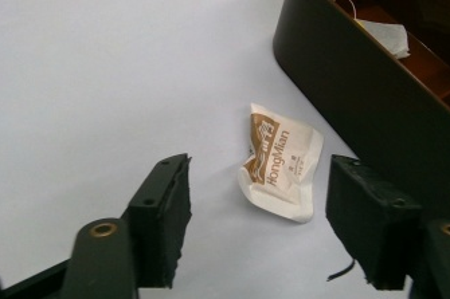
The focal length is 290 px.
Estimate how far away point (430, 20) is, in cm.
22.5
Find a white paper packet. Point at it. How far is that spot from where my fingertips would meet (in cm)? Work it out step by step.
Where the fingertips would meet: pixel (258, 180), depth: about 11.4 cm
White paper packet: pixel (276, 172), depth: about 16.1 cm
Forward = object depth - fingertip depth = 16.1 - 11.4 = 4.7 cm
Right of the fingertips: about 1.4 cm
Down from the fingertips: about -0.1 cm
Total distance = sqrt(forward^2 + right^2 + down^2) = sqrt(4.7^2 + 1.4^2 + (-0.1)^2) = 4.9 cm
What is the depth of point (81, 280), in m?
0.053
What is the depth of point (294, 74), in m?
0.196
